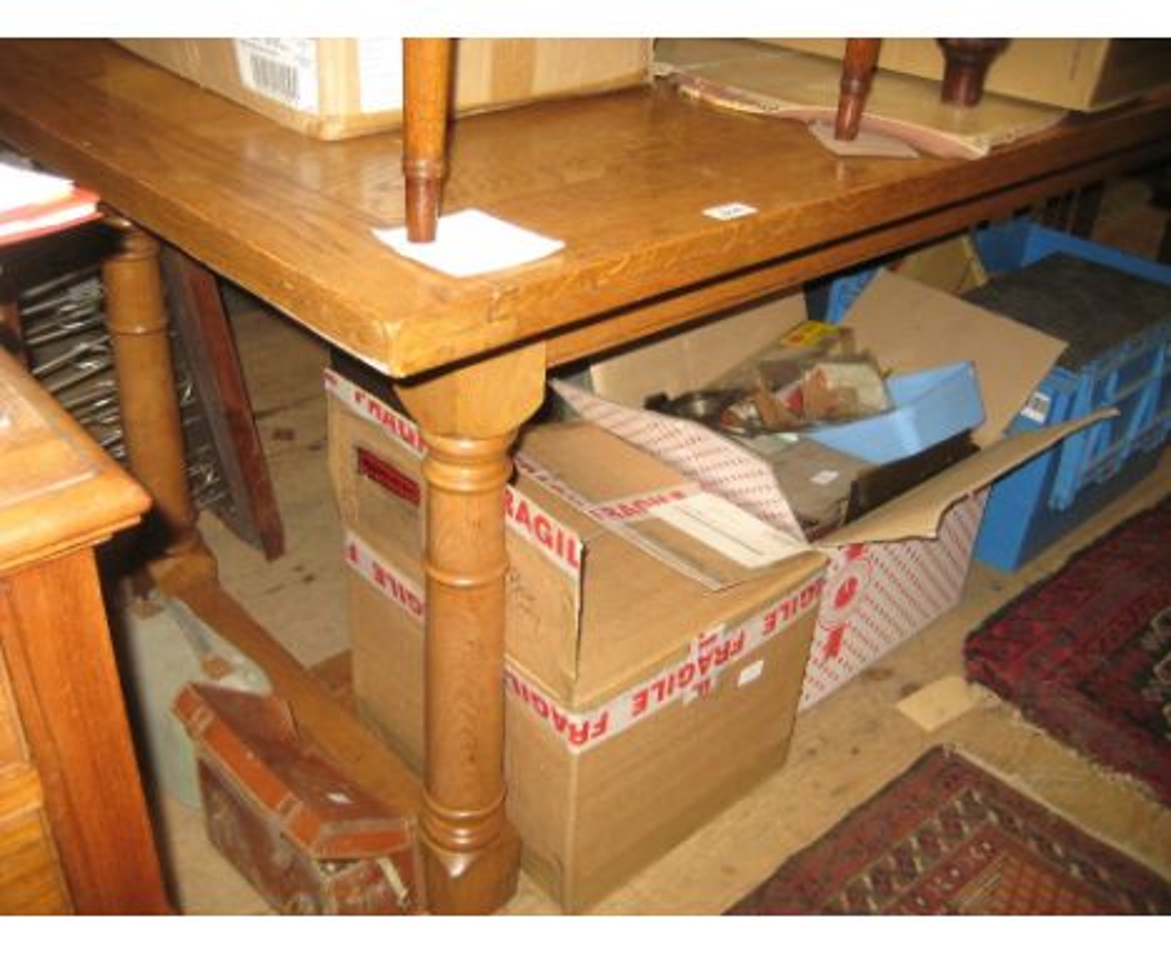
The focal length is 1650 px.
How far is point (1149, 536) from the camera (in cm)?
306.4
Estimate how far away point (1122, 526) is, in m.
3.097
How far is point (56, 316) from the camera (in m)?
2.694
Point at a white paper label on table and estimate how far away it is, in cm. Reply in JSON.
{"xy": [471, 244], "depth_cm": 171.4}
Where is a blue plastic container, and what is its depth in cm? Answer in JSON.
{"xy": [912, 416], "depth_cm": 250.5}
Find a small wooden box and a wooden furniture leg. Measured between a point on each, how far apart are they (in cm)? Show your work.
Small wooden box: pixel (294, 812), depth ≈ 206.6 cm
Wooden furniture leg: pixel (466, 626), depth ≈ 193.3 cm
Difference in the image plane ≈ 33.2 cm
Depth difference = 206.6 − 193.3 = 13.3 cm
Distance = √(difference in the image plane² + depth difference²) = √(33.2² + 13.3²) = 35.8 cm
